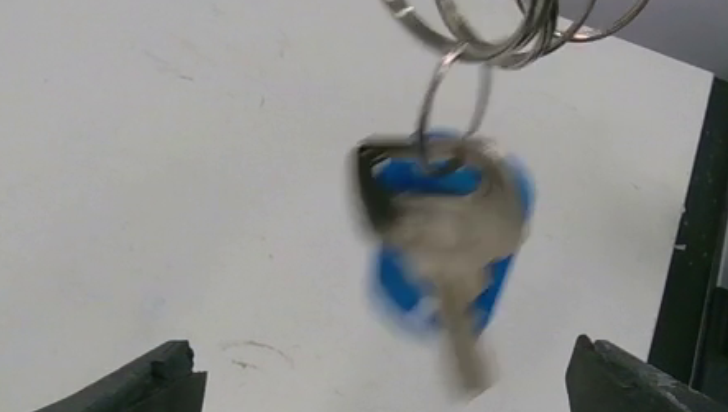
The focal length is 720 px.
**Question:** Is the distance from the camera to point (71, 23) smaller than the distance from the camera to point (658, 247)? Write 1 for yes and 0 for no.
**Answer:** 0

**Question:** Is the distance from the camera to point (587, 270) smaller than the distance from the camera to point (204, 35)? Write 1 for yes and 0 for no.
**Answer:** 1

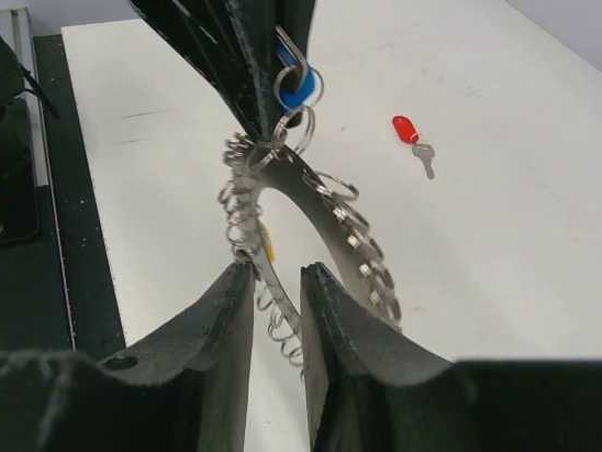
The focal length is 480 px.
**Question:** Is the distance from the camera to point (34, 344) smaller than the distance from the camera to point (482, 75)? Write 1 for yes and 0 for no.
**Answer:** 1

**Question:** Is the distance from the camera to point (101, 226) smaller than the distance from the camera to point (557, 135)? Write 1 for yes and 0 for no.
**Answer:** 1

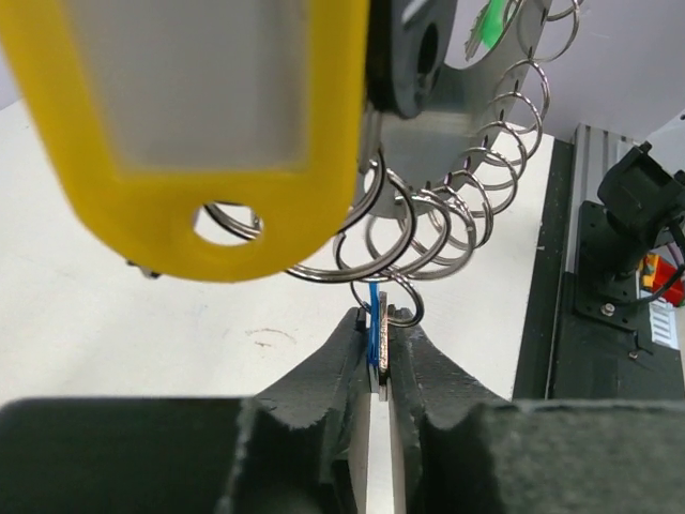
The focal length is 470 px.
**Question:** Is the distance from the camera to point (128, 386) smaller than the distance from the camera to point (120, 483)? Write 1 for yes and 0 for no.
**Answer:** 0

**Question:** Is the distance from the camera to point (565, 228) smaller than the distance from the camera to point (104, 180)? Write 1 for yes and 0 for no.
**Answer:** 0

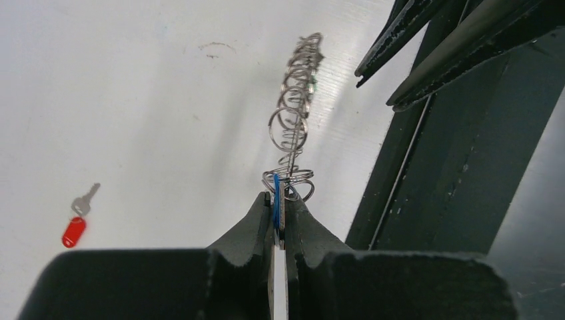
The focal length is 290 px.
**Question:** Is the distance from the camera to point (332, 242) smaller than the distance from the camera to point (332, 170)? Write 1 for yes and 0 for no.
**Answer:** 1

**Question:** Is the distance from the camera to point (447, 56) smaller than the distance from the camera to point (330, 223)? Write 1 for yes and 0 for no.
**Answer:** 1

